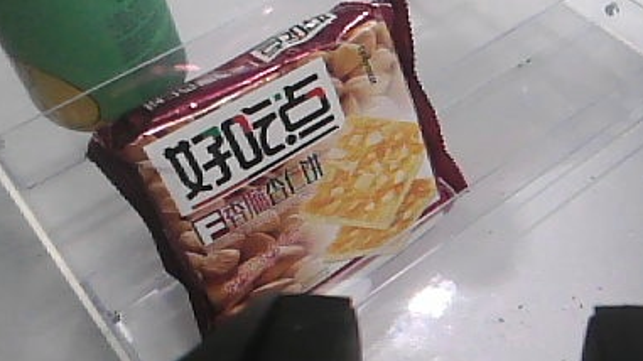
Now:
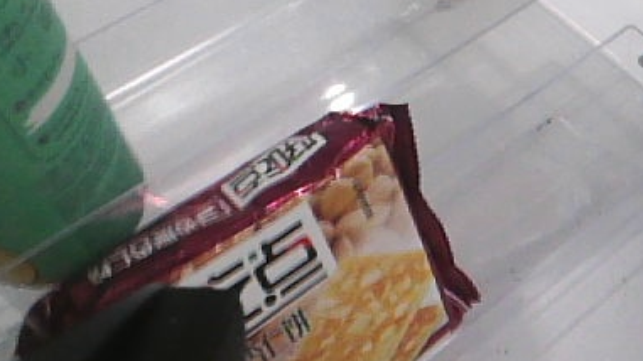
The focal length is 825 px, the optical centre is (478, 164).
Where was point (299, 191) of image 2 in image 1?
[315, 50]
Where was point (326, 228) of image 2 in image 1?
[337, 85]
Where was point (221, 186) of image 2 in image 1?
[251, 52]
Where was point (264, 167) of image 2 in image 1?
[285, 37]
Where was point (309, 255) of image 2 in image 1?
[323, 105]
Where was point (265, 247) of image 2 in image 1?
[287, 90]
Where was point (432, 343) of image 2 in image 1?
[426, 217]
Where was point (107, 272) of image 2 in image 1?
[160, 101]
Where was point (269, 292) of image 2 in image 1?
[290, 131]
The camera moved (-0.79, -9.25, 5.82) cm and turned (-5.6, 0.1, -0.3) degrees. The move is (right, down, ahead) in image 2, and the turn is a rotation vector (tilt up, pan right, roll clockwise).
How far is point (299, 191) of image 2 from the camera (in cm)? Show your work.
Same point in image 1: (315, 50)
Lens distortion: small
With the camera's turn undone = (315, 50) rotated by (5.6, -0.1, 0.3) degrees = (311, -35)
Parallax in y = -35 - 191 = -226 px
Pixels from centre = -35 - 164 = -199 px
Depth = (focal length * move down - pixels from centre * move ahead) / parallax = (825 * (-9.25) - (-199) * 5.82) / (-226) = (-7631.25 - (-1158.18)) / (-226) = -6473.07 / (-226) = 28.6 cm
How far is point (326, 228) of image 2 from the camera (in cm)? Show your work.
Same point in image 1: (337, 85)
Lens distortion: small
With the camera's turn undone = (337, 85) rotated by (5.6, -0.1, 0.3) degrees = (334, 2)
Parallax in y = 2 - 228 = -226 px
Pixels from centre = 2 - 164 = -162 px
Depth = (focal length * move down - pixels from centre * move ahead) / parallax = (825 * (-9.25) - (-162) * 5.82) / (-226) = (-7631.25 - (-942.84)) / (-226) = -6688.41 / (-226) = 29.6 cm
